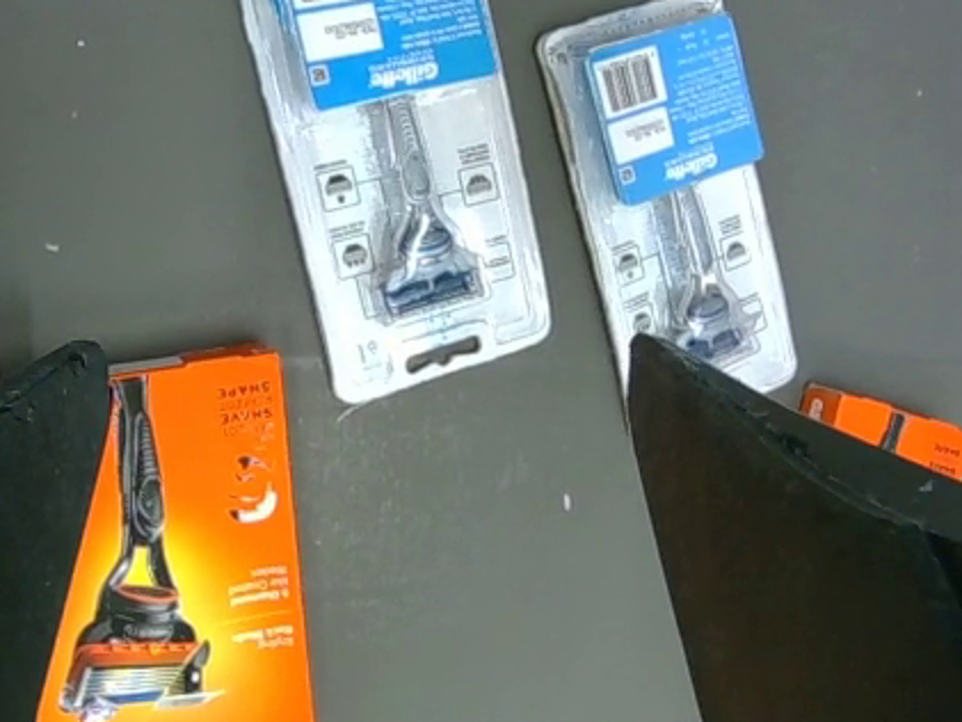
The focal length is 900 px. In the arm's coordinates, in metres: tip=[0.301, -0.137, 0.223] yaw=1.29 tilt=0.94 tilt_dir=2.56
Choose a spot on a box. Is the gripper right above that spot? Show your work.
Box: pixel (924, 439)
Spot straight below the gripper: (171, 302)
Offset right in the image ≈ 0.377 m
Offset up in the image ≈ -0.077 m
Image right, in the arm's axes = (cos(yaw), sin(yaw)) = (cos(1.29), sin(1.29)) = (0.277, 0.961)
Image up, in the arm's axes = (-sin(yaw), cos(yaw)) = (-0.961, 0.277)
Move = offset right · image right + offset up · image up = 0.377 · (0.277, 0.961) + (-0.077) · (-0.961, 0.277) = (0.178, 0.341) m
New position = tip + move = (0.301, -0.137) + (0.178, 0.341) = (0.479, 0.204) m
Length of the move = √(0.178² + 0.341²) = 0.385 m
Lined up (within 0.02 m)? 0.385 ≥ 0.02, so no
